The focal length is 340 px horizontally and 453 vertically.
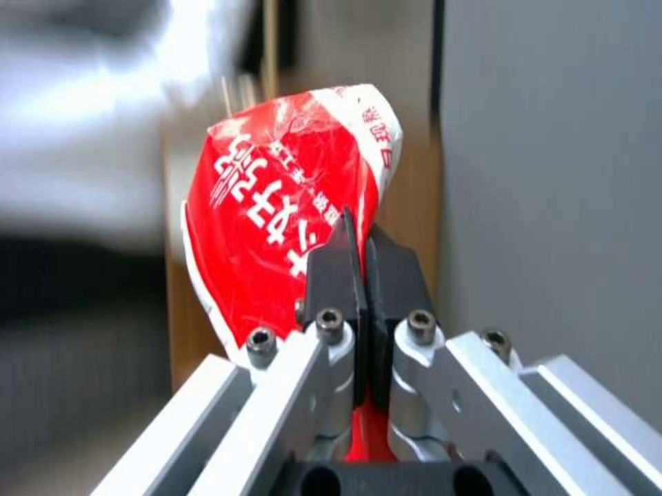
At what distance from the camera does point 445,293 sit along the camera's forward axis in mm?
623

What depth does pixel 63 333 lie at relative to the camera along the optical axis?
540mm

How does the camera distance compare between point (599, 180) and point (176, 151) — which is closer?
point (599, 180)

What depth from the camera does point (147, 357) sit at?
642mm

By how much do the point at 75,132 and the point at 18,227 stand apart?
0.130 m

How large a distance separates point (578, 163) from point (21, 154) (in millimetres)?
798

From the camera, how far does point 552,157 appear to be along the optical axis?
0.492 meters

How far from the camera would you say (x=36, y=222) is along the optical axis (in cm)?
48.9

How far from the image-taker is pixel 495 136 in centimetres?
54.4

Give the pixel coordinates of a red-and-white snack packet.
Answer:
(276, 207)

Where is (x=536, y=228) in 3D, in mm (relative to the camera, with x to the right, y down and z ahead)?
(315, -23, 511)

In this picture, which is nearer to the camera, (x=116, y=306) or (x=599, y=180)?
(x=599, y=180)

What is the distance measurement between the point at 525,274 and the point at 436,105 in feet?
0.876

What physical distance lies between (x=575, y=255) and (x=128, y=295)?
73.9cm

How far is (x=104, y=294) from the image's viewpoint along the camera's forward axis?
0.580m

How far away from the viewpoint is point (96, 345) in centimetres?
57.5

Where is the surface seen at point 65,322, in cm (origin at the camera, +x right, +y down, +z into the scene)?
(-43.3, 9.0, 54.2)

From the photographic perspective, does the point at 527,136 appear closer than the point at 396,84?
Yes
